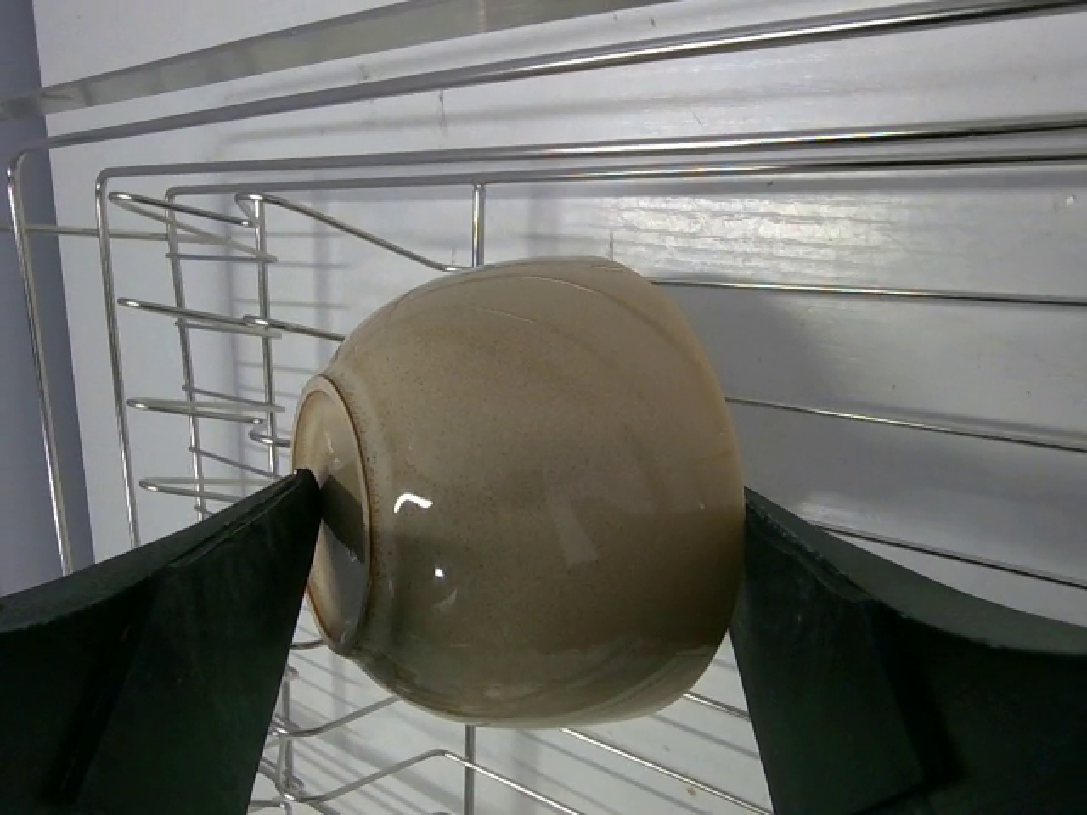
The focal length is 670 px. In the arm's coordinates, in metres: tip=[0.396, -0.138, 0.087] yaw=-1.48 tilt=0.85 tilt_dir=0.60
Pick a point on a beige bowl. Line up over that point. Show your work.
Beige bowl: at (515, 437)
Going straight down, the gripper lands at: (514, 490)
Error right in the picture ≈ 0.017 m
Error up in the picture ≈ 0.020 m
Picture right, in the arm's axes = (cos(yaw), sin(yaw)) = (cos(-1.48), sin(-1.48)) = (0.091, -0.996)
Picture up, in the arm's axes = (-sin(yaw), cos(yaw)) = (0.996, 0.091)
Move = error right × picture right + error up × picture up = 0.017 × (0.091, -0.996) + 0.020 × (0.996, 0.091) = (0.021, -0.015) m
Target = tip + move = (0.396, -0.138) + (0.021, -0.015) = (0.417, -0.153) m
Distance to move = √(0.021² + (-0.015)²) = 0.026 m
Lined up before the move (within 0.02 m)? 0.026 ≥ 0.02, so no
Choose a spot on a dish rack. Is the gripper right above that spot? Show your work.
Dish rack: at (221, 216)
Going straight down, the gripper lands at: (514, 490)
Error right in the picture ≈ -0.211 m
Error up in the picture ≈ 0.080 m
Picture right, in the arm's axes = (cos(yaw), sin(yaw)) = (cos(-1.48), sin(-1.48)) = (0.091, -0.996)
Picture up, in the arm's axes = (-sin(yaw), cos(yaw)) = (0.996, 0.091)
Move = error right × picture right + error up × picture up = -0.211 × (0.091, -0.996) + 0.080 × (0.996, 0.091) = (0.060, 0.217) m
Target = tip + move = (0.396, -0.138) + (0.060, 0.217) = (0.456, 0.079) m
Distance to move = √(0.060² + 0.217²) = 0.225 m
Lined up (within 0.02 m)? 0.225 ≥ 0.02, so no
